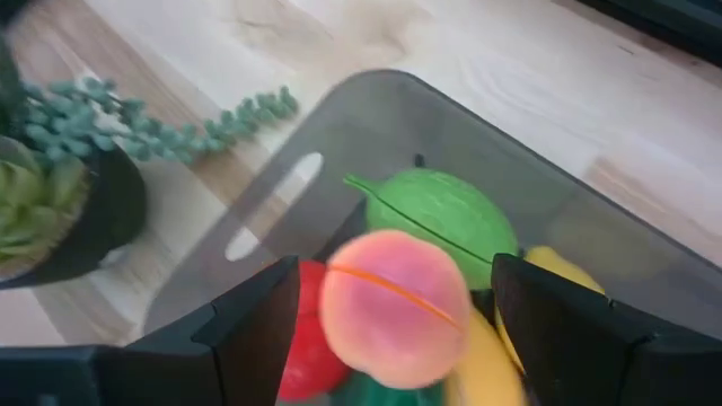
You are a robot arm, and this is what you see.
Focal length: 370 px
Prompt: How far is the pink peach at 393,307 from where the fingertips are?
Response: 1.4 cm

